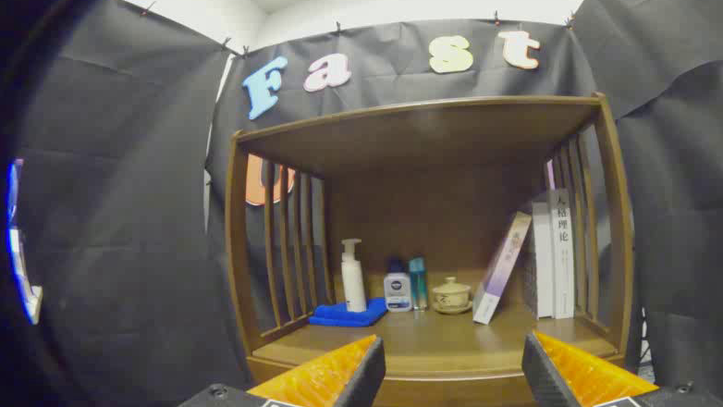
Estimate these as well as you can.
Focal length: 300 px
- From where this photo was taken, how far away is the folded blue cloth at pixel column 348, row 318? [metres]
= 0.556
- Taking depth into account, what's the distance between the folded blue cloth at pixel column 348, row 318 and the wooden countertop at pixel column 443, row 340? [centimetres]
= 21.1
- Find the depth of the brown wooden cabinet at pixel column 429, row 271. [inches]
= 25.7
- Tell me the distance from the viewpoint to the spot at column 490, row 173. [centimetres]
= 63.5
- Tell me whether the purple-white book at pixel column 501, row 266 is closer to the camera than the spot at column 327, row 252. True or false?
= true
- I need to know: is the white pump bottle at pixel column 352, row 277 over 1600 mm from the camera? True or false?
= false
